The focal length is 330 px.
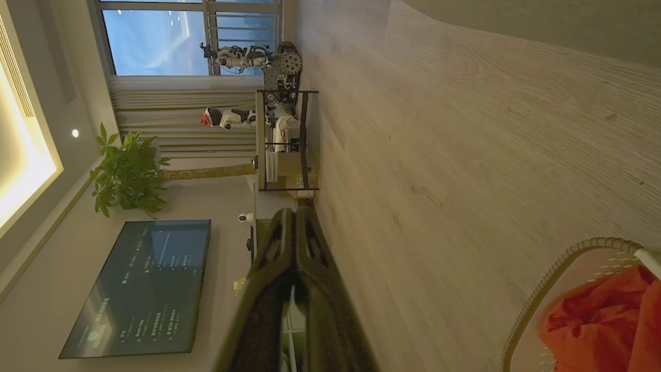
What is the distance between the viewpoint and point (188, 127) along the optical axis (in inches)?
145.40

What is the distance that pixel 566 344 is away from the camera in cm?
41.5

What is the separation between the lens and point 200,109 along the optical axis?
363.3 centimetres

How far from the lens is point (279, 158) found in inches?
102.30

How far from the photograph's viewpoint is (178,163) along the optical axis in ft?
11.717

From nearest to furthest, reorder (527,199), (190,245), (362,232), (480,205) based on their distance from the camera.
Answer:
(527,199) < (480,205) < (362,232) < (190,245)

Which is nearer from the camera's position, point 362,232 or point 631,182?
point 631,182

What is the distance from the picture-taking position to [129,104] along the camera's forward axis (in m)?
3.530

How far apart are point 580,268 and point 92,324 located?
2.501 m

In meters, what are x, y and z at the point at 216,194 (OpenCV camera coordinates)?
(-1.103, 0.088, 3.154)

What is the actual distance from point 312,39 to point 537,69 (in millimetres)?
2237

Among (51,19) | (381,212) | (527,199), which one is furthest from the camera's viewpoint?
(51,19)

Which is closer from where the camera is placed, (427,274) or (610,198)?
(610,198)

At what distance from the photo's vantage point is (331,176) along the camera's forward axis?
2.172 metres

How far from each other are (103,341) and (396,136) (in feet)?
6.744

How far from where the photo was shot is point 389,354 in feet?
4.509

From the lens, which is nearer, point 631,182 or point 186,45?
point 631,182

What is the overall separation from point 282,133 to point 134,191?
5.004 feet

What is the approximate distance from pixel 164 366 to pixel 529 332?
2.021m

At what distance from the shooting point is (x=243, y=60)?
313.3 centimetres

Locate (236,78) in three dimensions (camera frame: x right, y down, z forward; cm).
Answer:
(-104.1, -119.3, 357.2)

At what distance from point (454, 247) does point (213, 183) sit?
2.855 meters

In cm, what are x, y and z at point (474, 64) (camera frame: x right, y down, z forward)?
(31.3, -26.6, 75.8)
